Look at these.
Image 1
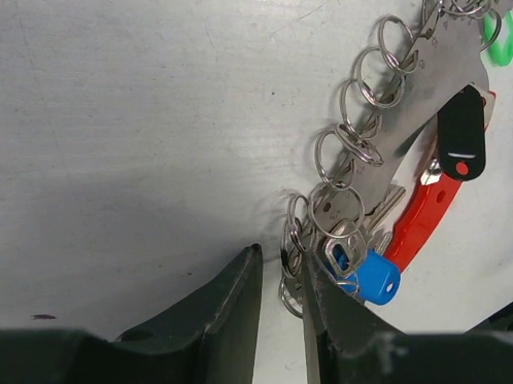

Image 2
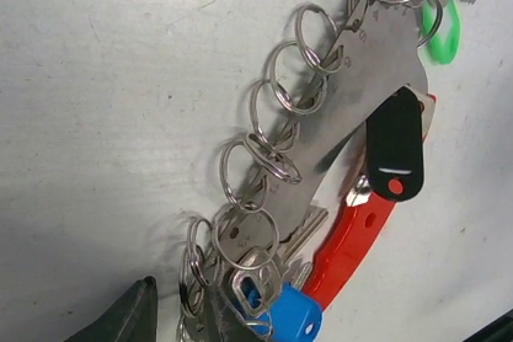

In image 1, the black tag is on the right.
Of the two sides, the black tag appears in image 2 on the right.
